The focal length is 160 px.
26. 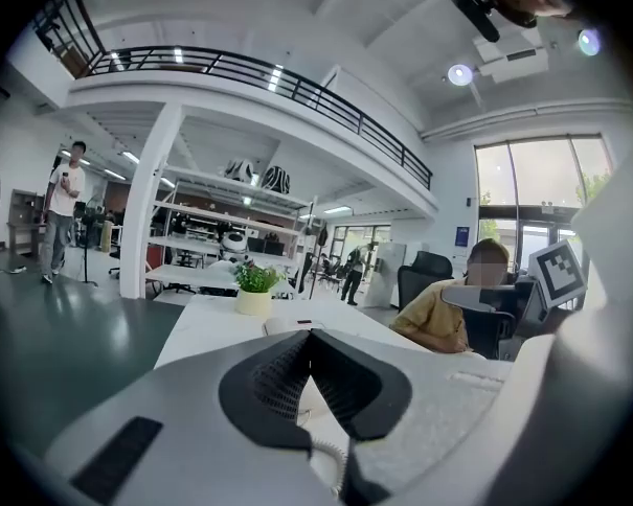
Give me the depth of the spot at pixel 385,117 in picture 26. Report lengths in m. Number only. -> 2.74
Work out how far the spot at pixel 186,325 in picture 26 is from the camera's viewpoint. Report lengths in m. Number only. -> 0.32
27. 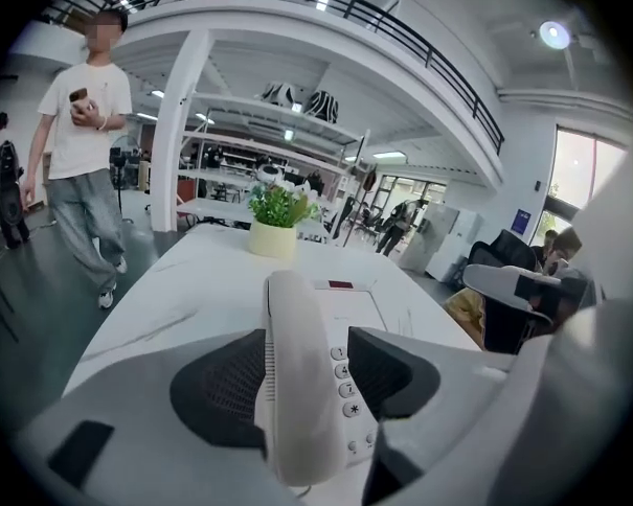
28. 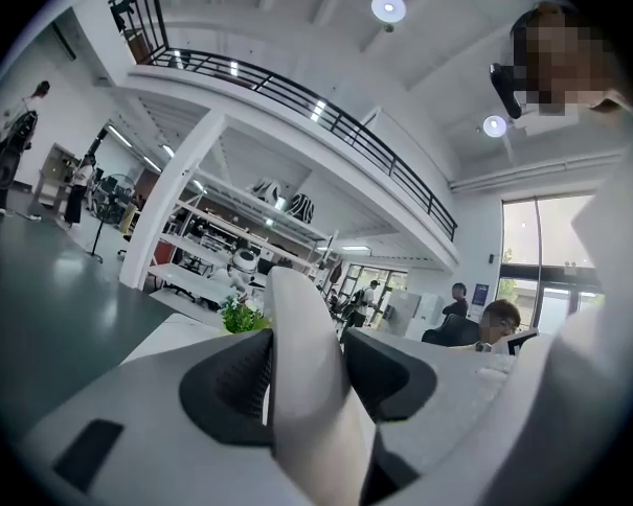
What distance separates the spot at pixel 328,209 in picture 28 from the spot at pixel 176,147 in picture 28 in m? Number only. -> 4.37
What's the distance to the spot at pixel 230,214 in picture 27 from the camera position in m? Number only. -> 1.64
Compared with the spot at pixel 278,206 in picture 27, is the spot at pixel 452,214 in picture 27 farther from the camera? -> Yep.
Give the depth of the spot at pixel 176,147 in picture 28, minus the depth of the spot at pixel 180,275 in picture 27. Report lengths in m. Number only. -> 2.55
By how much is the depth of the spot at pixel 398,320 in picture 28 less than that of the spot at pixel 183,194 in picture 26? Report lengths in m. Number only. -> 1.33
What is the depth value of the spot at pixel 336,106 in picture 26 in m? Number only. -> 2.06
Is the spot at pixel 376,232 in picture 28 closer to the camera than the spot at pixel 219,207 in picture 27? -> Nope.
